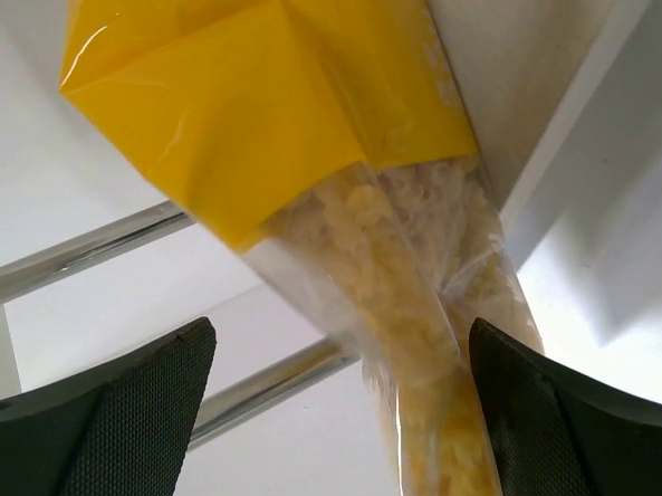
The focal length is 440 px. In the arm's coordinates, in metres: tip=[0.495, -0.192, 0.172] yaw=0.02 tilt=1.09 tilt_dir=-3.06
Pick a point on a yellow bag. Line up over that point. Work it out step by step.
Yellow bag: at (301, 123)
Spot straight below the gripper: (652, 181)
Error right in the image: about -0.039 m
Error up in the image: about 0.051 m
Image right, in the arm's axes = (cos(yaw), sin(yaw)) = (cos(0.02), sin(0.02)) = (1.000, 0.020)
Image up, in the arm's axes = (-sin(yaw), cos(yaw)) = (-0.020, 1.000)
Move = error right * image right + error up * image up = -0.039 * (1.000, 0.020) + 0.051 * (-0.020, 1.000) = (-0.040, 0.050) m
Target = tip + move = (0.495, -0.192) + (-0.040, 0.050) = (0.455, -0.142) m
Distance to move = sqrt((-0.040)^2 + 0.050^2) = 0.064 m
Already lined up (within 0.02 m)? 0.064 >= 0.02, so no
